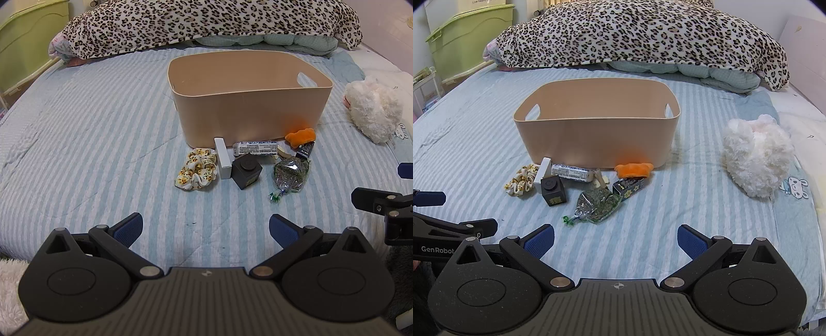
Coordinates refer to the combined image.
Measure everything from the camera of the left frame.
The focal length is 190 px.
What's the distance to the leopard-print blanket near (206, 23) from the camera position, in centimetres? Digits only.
59.8
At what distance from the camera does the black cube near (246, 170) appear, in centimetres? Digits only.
25.6
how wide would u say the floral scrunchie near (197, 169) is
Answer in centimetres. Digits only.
5.1
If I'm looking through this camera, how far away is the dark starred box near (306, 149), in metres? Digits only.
0.294
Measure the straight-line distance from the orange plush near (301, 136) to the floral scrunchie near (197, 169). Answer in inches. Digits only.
7.3
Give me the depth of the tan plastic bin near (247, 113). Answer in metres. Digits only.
0.274
